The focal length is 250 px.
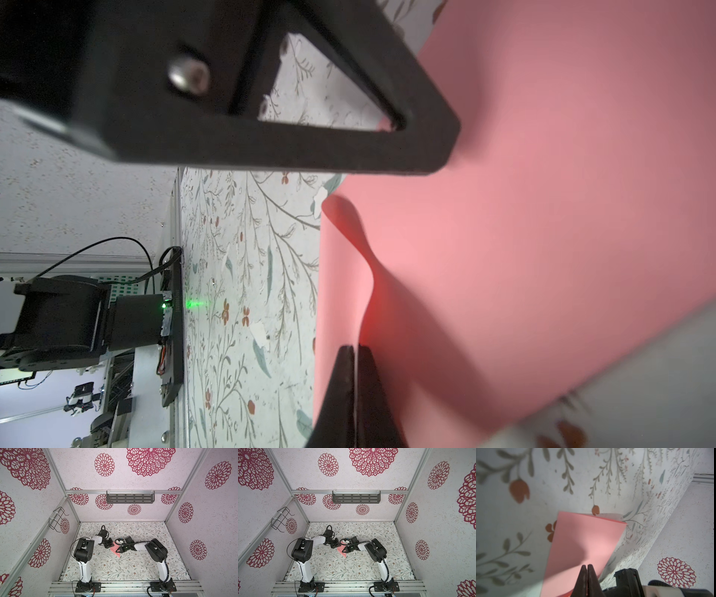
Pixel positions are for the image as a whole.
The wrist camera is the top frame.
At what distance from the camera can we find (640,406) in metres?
0.048

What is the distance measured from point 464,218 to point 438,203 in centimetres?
1.0

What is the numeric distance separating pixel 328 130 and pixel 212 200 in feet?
0.942

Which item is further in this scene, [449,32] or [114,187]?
[114,187]

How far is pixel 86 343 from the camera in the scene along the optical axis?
0.866ft

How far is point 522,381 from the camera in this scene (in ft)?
0.201

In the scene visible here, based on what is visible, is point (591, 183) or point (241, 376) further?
point (241, 376)

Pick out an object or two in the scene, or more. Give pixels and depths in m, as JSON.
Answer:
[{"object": "sheet", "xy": [523, 232], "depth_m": 0.065}]

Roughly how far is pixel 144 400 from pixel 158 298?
285 millimetres

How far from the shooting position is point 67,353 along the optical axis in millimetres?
255

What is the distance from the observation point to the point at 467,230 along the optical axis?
7.5 centimetres

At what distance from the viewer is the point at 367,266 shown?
3.98 inches

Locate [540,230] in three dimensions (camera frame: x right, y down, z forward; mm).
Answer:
(46, 3, 62)

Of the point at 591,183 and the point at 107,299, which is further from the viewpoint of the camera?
the point at 107,299

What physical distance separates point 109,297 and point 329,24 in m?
0.394

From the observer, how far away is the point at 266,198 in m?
0.187

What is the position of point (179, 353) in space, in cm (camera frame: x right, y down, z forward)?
(-21.5, 15.4, 30.4)

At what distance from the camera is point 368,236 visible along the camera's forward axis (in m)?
0.104
